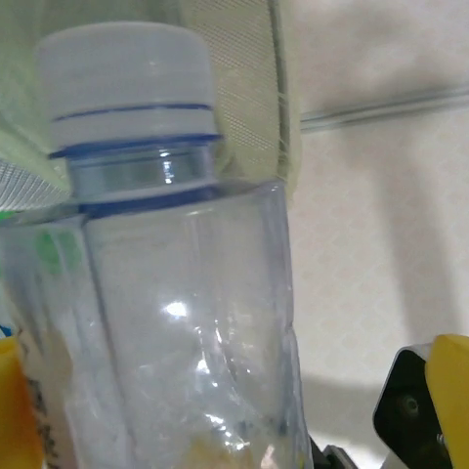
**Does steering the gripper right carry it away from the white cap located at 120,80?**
yep

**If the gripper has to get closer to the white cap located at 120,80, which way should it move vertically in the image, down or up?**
up

